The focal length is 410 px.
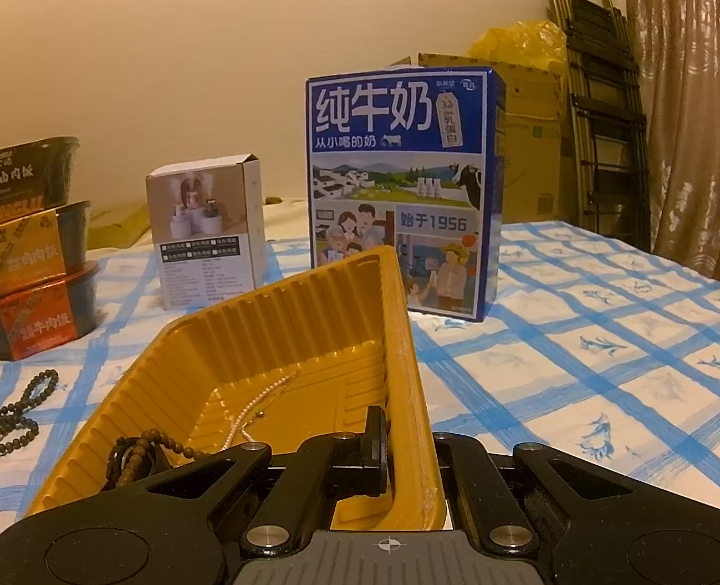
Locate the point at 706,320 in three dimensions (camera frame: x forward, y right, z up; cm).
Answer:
(42.1, 47.2, -3.0)

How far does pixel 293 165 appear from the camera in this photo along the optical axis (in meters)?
1.281

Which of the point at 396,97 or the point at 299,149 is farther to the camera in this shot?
the point at 299,149

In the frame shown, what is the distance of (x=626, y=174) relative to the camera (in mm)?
1447

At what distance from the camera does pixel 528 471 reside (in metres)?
0.072

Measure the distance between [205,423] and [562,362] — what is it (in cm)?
32.1

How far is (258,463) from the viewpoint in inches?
3.08

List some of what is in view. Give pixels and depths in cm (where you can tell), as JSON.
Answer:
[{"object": "tray", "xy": [279, 332], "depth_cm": 33.4}, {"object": "pearl chain", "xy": [262, 405]}]

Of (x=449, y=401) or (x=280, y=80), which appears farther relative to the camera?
(x=280, y=80)

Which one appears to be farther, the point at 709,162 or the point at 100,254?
the point at 709,162

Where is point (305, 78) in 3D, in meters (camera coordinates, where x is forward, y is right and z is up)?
(1.198, -0.182, 0.686)

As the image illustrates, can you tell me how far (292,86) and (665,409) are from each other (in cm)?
128.7

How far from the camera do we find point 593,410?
0.284 metres

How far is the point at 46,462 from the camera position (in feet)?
0.777

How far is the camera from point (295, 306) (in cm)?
32.9

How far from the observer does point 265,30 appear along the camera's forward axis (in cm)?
111.0

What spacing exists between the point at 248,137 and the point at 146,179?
0.827 m

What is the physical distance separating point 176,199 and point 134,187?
86.2 centimetres
